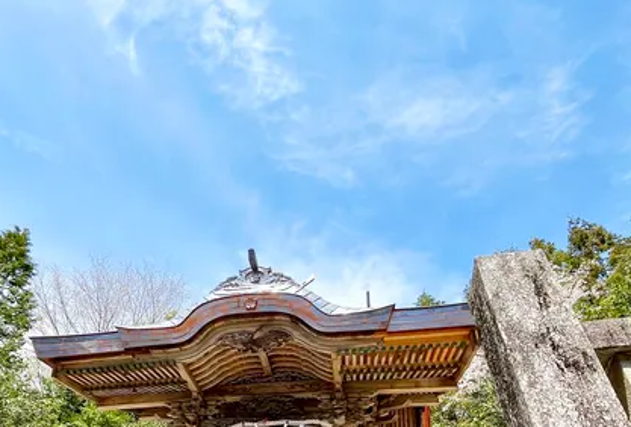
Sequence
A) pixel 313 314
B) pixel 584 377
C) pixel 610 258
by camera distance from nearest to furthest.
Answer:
pixel 584 377 → pixel 313 314 → pixel 610 258

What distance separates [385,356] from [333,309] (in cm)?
81

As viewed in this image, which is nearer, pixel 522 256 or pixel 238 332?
pixel 522 256

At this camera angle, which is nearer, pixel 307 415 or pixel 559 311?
pixel 559 311

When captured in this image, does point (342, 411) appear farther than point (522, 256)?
Yes

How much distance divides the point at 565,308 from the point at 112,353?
15.4ft

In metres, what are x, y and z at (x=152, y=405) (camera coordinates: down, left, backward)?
(2.43, 2.07, -5.79)

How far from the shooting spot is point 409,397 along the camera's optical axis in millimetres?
5923

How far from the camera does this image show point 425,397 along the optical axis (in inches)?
234

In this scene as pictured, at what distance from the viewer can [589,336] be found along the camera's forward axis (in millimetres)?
1352

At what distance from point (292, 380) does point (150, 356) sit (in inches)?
68.1

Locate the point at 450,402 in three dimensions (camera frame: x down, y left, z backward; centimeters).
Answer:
(708, -501, -1793)

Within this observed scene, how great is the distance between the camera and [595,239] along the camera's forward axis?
74.4ft

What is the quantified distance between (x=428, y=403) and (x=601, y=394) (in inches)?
206

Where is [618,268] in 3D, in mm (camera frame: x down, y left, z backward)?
(1685, -8997, -14858)

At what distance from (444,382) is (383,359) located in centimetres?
84

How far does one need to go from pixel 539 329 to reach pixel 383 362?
4178 millimetres

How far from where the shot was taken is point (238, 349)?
16.6 feet

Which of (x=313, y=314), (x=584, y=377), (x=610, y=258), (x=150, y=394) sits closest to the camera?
(x=584, y=377)

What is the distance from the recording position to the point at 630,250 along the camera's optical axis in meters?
13.6

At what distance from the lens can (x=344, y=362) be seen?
17.2 feet

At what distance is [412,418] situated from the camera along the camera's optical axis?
6.83 meters

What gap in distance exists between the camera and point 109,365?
5024 millimetres
